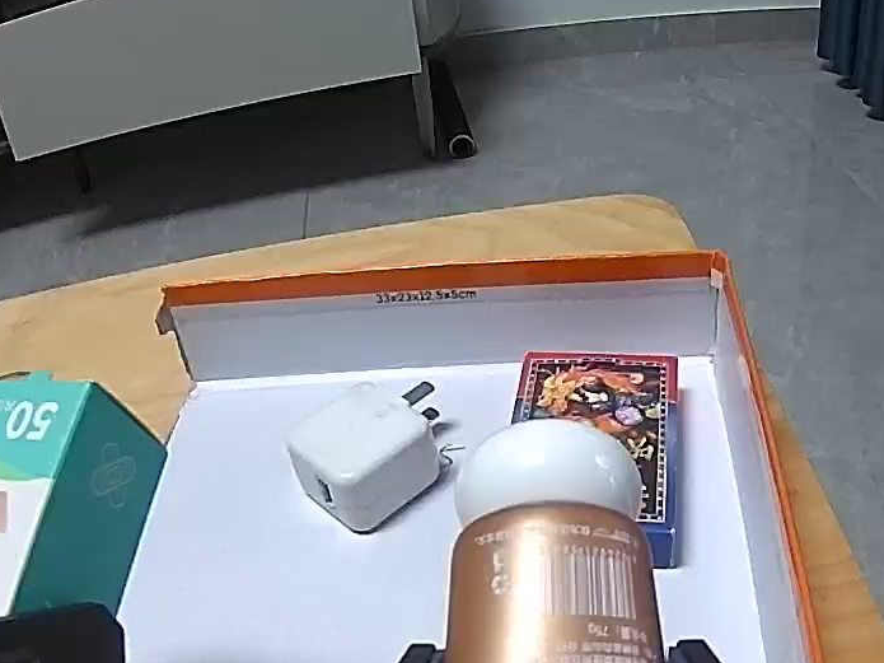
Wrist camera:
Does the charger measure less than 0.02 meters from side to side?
no

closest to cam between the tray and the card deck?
tray

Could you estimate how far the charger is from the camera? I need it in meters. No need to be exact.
0.31

